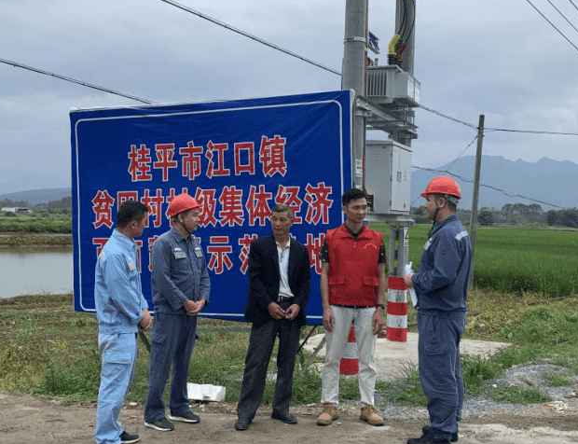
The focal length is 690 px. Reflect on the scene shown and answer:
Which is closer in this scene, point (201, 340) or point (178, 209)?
point (178, 209)

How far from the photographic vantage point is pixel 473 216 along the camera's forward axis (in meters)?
16.9

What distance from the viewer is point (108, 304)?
440 centimetres

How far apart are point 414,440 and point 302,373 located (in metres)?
1.90

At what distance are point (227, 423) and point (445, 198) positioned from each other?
7.66 ft

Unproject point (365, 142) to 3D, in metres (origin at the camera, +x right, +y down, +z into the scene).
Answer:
(0.90, -0.93, 8.02)

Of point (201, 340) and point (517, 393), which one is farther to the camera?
point (201, 340)

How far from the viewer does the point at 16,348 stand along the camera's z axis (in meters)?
7.91

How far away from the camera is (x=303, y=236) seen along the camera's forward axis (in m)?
6.29

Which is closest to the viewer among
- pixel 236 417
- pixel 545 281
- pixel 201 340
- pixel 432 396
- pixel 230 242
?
pixel 432 396

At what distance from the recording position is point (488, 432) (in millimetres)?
4925

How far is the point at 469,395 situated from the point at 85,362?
12.1 feet

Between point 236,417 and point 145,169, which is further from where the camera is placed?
point 145,169

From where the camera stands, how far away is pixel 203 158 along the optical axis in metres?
6.78

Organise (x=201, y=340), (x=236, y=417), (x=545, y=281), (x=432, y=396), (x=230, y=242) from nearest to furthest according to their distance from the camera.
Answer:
(x=432, y=396), (x=236, y=417), (x=230, y=242), (x=201, y=340), (x=545, y=281)

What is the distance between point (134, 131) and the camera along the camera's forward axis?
23.3ft

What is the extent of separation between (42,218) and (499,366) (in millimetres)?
58351

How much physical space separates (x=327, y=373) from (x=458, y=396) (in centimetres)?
111

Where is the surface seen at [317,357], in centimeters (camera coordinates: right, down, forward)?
(30, 143, 740)

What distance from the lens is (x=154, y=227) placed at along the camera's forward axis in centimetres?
697

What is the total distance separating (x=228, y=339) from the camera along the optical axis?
31.9 feet

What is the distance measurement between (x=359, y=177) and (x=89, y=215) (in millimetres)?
2950

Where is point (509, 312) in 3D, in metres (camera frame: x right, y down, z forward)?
(3.86, 1.59, 12.28)
